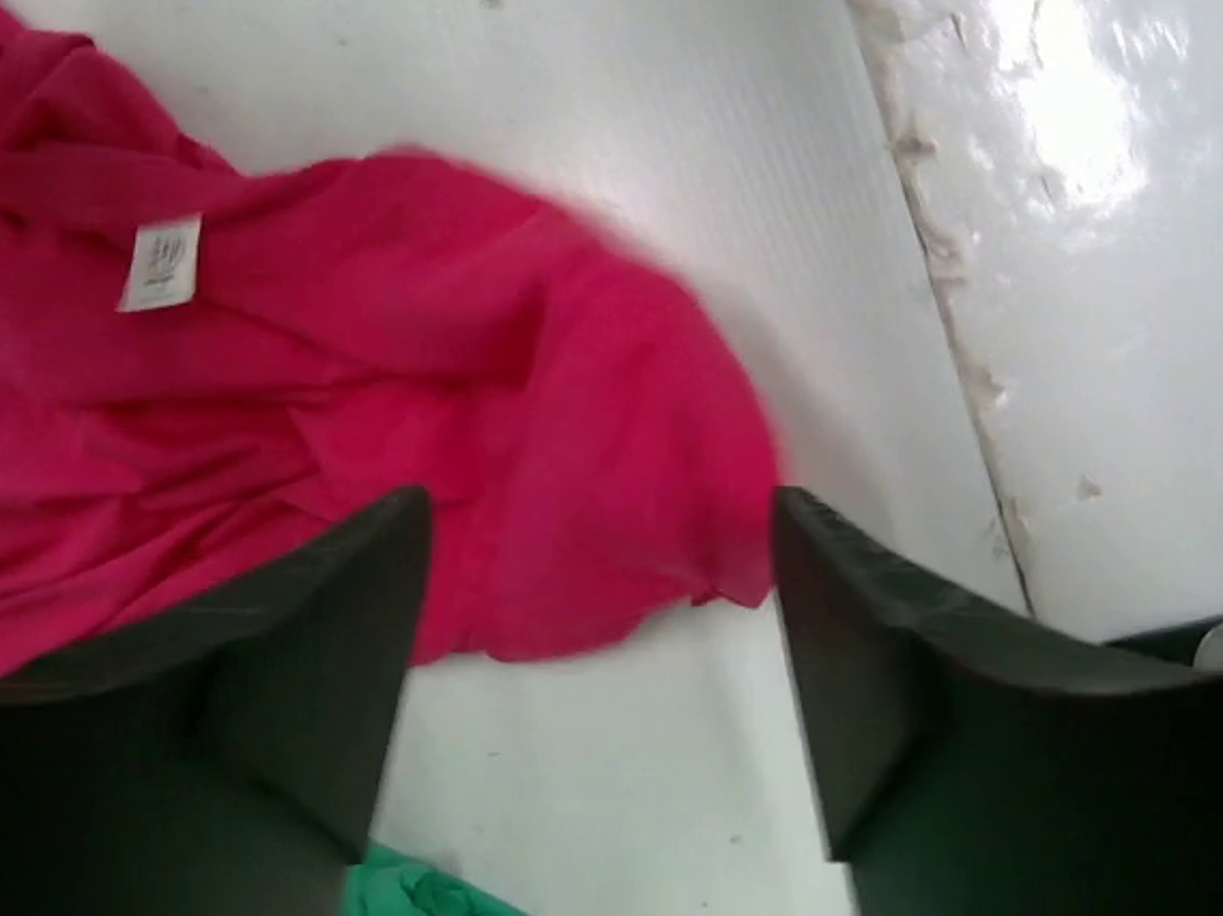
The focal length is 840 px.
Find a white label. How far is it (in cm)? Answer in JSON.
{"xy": [164, 248], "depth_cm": 30.3}
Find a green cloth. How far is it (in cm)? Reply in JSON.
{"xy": [394, 884], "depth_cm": 30.3}
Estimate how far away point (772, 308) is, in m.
0.283
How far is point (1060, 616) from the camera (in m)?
0.267
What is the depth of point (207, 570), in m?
0.323
